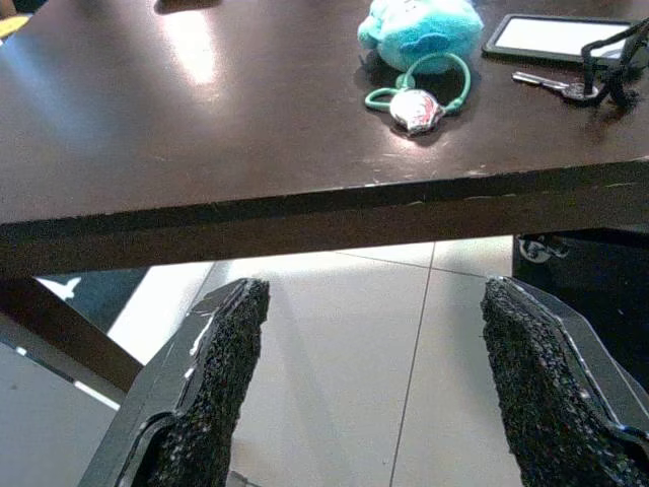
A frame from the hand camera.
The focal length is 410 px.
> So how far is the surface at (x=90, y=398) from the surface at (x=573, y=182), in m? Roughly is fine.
about 0.48 m
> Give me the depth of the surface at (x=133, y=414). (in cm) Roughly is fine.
about 7 cm
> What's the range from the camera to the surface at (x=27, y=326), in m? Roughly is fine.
about 0.39 m
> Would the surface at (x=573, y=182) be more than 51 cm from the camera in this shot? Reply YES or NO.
NO
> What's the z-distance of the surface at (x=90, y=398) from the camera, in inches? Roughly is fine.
about 17 in
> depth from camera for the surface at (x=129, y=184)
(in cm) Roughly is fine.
about 26 cm
